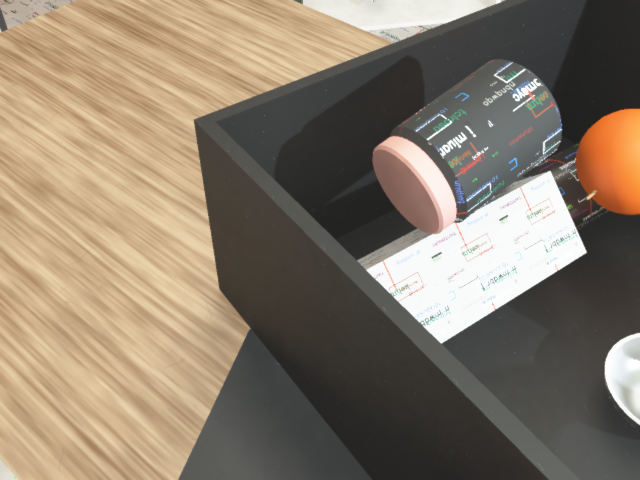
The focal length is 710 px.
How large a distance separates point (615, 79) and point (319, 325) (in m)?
0.399

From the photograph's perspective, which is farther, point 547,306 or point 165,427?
point 547,306

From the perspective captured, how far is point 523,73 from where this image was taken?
0.470m

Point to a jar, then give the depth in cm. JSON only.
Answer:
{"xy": [468, 145], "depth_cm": 45.2}

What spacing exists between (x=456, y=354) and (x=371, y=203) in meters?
0.158

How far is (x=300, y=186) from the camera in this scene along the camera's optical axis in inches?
21.88

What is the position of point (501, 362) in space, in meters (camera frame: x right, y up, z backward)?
(0.136, -0.092, -0.534)

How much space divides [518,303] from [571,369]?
0.069m

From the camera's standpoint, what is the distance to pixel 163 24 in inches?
35.45

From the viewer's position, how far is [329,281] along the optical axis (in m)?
0.394

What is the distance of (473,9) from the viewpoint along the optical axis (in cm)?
136.0

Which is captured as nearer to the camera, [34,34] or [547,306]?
[547,306]

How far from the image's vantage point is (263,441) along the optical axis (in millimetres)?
491

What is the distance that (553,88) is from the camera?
0.692 m

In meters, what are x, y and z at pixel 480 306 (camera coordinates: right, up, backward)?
(0.112, -0.046, -0.498)

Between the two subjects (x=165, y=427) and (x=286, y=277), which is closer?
(x=286, y=277)

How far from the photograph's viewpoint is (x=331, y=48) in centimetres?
85.9

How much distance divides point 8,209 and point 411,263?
394 millimetres
